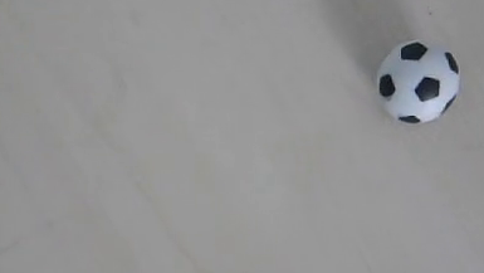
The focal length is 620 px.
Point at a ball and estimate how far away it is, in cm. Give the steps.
Pixel: (418, 81)
Edge pixels: (375, 82), (459, 82)
Apparent size = 459 - 375 = 84 px
True size: about 3.5 cm
Distance = focal length * true size / apparent size = 620 * 3.5 / 84 = 25.8 cm
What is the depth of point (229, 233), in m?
0.297
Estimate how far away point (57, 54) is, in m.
0.316
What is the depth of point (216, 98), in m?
0.303
